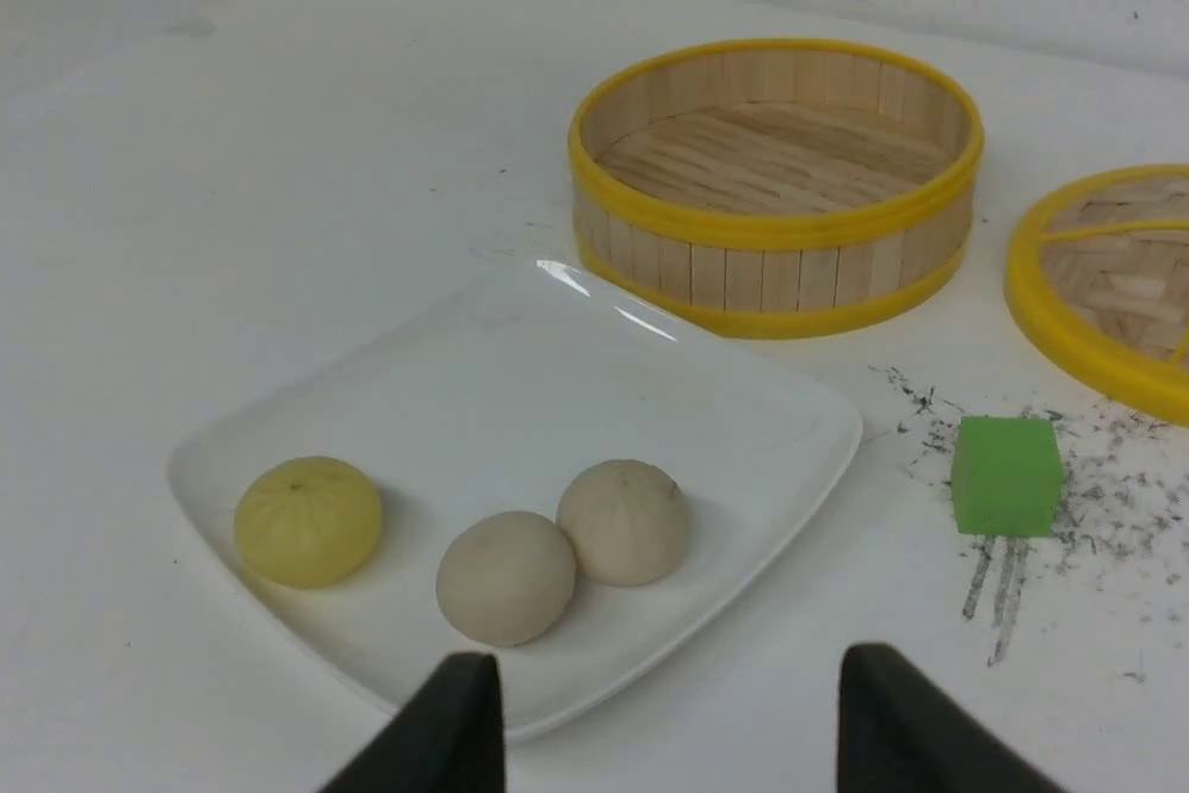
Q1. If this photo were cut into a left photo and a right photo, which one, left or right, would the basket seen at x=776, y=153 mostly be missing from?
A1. Left.

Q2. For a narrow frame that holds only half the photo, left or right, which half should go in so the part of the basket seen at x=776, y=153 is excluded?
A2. Left.

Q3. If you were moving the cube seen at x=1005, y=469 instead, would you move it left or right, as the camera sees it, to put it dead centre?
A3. Left.

